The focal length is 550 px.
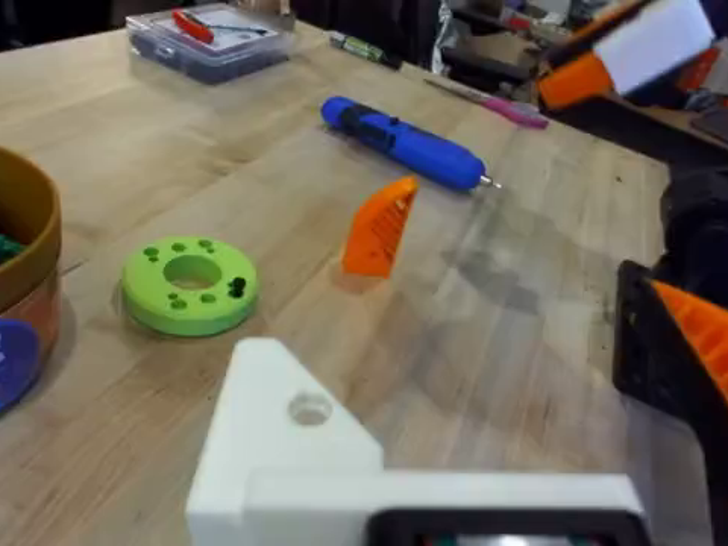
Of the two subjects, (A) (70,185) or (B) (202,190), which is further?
(B) (202,190)

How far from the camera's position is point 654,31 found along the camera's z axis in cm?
32.1

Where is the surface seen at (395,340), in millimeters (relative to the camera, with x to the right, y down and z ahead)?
(23, 50, 407)

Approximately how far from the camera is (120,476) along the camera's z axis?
0.920 ft

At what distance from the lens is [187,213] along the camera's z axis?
18.48 inches

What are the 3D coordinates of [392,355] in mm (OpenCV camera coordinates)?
(20, 59, 393)

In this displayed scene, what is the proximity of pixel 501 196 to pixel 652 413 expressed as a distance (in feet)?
1.013

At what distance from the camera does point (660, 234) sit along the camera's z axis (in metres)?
0.668

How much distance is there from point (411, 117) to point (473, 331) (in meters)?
0.424

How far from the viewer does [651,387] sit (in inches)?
16.36

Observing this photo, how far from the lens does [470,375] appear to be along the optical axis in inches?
15.63

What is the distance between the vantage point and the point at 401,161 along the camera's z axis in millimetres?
628

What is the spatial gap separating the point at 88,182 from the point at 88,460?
0.878 ft

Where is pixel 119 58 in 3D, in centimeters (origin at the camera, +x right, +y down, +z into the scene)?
(-29.6, -26.0, 68.1)

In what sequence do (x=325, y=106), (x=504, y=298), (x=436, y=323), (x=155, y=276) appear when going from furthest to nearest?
(x=325, y=106), (x=504, y=298), (x=436, y=323), (x=155, y=276)

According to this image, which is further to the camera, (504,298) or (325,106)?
(325,106)

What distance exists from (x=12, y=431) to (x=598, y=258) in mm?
529

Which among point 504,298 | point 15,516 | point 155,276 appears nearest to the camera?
point 15,516

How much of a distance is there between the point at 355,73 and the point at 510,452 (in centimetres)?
66.4

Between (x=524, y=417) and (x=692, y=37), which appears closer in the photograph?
(x=692, y=37)

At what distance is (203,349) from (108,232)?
139 mm

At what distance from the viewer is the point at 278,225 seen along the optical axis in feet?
1.599

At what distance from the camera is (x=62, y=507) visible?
26.2 cm
